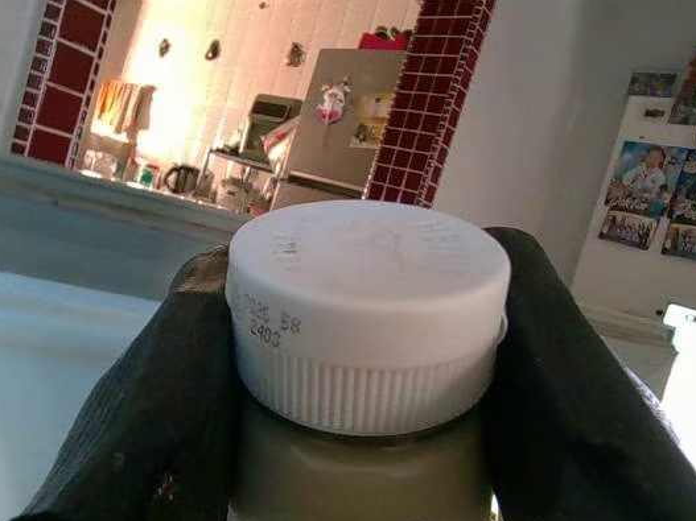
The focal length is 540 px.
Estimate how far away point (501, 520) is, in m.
0.072
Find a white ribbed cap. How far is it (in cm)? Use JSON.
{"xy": [369, 304], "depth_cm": 5.7}
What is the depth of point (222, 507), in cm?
6.6
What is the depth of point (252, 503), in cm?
6.8
